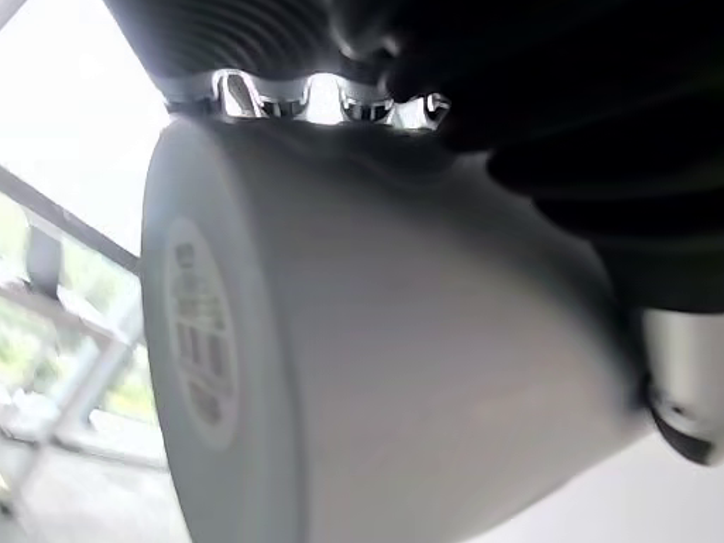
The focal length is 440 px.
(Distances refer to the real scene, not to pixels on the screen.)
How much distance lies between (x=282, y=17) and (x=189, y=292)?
5.0cm

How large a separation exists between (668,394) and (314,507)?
7.0 centimetres

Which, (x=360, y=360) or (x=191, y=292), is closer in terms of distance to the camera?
(x=360, y=360)

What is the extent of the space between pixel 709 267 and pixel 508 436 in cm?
3.9

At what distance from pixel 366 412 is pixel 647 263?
0.048m

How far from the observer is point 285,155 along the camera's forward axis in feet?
0.229

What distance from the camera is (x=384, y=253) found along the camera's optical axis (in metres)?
0.067

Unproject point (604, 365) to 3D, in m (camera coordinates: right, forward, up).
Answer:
(0.045, 0.081, -0.018)

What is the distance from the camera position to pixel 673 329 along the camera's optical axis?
72mm

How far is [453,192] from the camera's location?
0.077 metres

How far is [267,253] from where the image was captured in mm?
61

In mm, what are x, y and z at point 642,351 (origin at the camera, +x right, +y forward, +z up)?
(54, 84, -16)

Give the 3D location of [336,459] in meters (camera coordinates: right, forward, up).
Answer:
(-0.003, 0.060, -0.026)

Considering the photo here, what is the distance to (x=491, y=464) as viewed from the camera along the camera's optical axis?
0.237ft

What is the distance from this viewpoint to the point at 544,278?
0.076 metres

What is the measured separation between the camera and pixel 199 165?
2.87 inches

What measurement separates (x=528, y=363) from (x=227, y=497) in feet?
0.192

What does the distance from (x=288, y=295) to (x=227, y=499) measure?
45 millimetres

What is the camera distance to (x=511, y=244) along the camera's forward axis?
0.249ft
